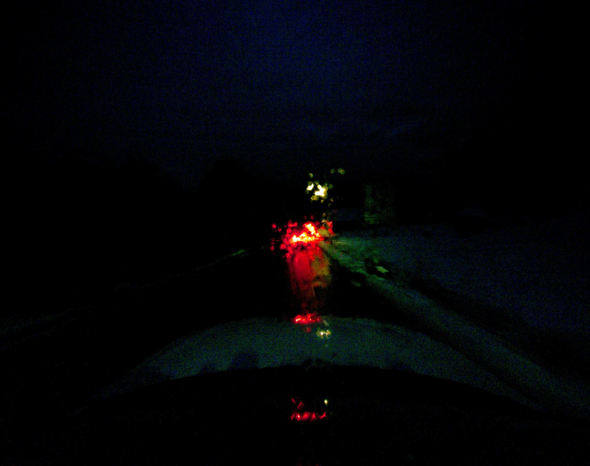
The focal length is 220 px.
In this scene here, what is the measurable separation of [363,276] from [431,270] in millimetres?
3358

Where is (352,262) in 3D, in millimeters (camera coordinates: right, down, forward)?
(2578, 1488, 10684)

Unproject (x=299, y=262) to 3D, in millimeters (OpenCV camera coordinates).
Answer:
(20, 1565, 11199)

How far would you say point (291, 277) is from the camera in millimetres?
7575

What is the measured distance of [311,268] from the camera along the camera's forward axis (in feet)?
30.5

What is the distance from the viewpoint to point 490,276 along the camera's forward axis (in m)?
7.38

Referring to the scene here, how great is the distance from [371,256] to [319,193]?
14675mm

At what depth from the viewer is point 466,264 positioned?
369 inches

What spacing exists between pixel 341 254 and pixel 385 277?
6.67 m

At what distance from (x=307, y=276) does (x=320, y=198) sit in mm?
19775

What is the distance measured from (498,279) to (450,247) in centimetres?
825

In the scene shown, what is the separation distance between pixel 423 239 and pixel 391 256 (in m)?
9.20

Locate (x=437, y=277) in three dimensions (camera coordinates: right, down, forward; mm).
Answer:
(4960, 1629, 7933)

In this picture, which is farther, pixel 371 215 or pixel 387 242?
pixel 387 242

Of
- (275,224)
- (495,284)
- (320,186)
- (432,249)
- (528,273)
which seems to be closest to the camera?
(495,284)

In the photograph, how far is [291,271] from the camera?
28.6 feet

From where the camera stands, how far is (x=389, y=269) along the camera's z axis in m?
8.48

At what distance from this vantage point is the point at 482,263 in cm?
909

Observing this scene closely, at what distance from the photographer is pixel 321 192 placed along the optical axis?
26654mm

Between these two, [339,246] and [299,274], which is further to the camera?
[339,246]

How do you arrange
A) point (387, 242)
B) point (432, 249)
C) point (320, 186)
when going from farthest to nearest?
1. point (320, 186)
2. point (387, 242)
3. point (432, 249)

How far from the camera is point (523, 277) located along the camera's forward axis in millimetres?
6860

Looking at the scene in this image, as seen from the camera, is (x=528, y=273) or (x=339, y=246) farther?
(x=339, y=246)
